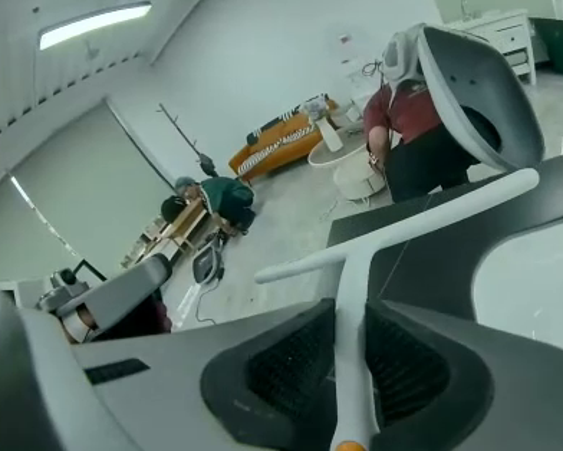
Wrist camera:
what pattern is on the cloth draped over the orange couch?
black and white stripes
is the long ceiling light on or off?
The ceiling light is on.
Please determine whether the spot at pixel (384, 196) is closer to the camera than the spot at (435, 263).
No
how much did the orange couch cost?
can't tell from the photo
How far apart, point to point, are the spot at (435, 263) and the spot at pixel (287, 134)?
Approximately 3.12 m
